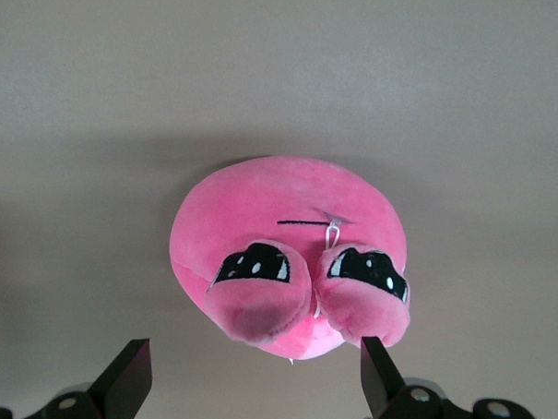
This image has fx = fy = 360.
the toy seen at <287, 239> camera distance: 8.6 inches
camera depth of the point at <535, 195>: 13.8 inches
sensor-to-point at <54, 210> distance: 14.2 inches
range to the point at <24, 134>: 13.4 inches
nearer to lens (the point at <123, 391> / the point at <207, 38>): the point at <123, 391>
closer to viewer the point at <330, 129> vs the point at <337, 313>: the point at <337, 313>
